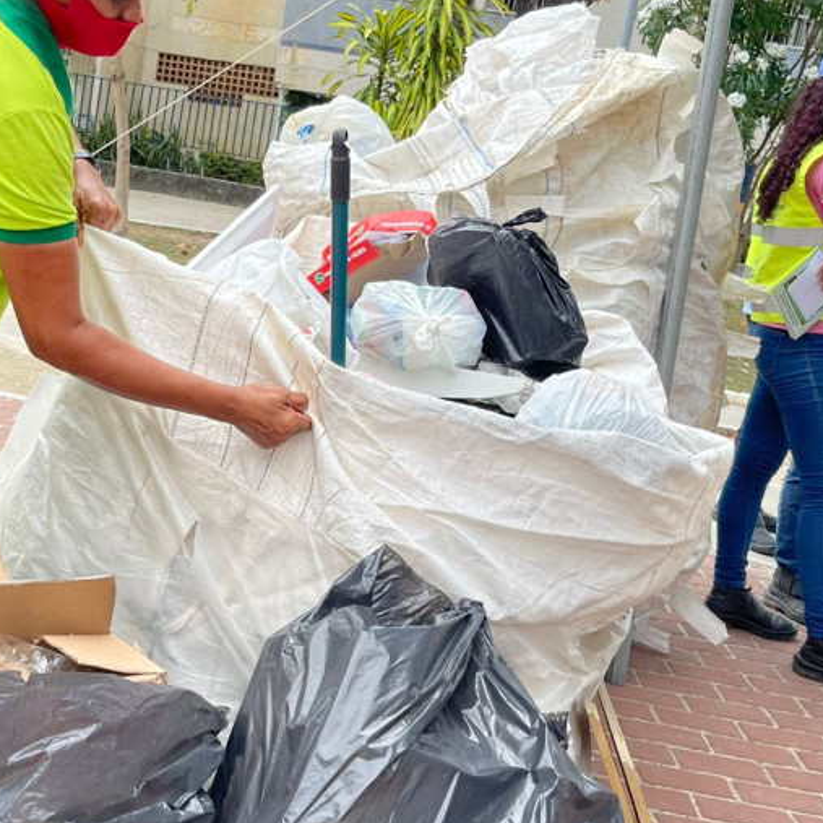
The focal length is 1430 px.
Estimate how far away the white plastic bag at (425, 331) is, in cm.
253.5
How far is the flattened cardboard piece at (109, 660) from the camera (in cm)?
207.4
